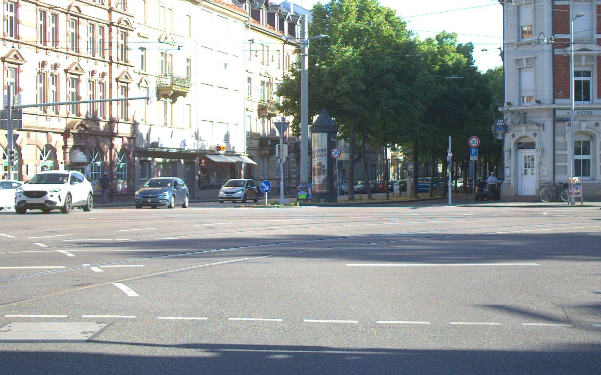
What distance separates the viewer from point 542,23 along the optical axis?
191ft

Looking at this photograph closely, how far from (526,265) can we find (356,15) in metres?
52.4

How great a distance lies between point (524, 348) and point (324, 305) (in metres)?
3.04

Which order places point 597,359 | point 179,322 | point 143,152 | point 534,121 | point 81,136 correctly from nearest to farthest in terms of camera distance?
point 597,359, point 179,322, point 534,121, point 81,136, point 143,152

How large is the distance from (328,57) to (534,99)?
14599 mm

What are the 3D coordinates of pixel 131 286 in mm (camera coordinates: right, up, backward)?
(-2033, -1184, -13647)

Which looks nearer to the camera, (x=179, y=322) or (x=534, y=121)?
(x=179, y=322)

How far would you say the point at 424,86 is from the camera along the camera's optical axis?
6922 cm

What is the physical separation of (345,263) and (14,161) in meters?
46.9

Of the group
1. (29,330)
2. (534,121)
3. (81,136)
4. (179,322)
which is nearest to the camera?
(29,330)

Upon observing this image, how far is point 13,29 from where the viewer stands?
200ft

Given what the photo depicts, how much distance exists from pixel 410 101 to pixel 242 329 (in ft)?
194

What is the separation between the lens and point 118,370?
326 inches

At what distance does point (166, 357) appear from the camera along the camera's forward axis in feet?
28.9

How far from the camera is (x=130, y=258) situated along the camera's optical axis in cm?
1797

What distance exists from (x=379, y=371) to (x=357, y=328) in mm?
2057

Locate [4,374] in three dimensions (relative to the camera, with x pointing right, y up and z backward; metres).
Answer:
(-2.08, -1.30, -7.98)

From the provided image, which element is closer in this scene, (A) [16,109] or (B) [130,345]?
(B) [130,345]

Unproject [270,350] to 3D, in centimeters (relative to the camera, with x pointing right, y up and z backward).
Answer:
(-25, -131, -918)

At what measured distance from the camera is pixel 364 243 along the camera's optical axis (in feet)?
70.8

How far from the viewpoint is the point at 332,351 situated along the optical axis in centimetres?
922

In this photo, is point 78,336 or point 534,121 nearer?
point 78,336

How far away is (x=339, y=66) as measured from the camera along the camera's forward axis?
221ft
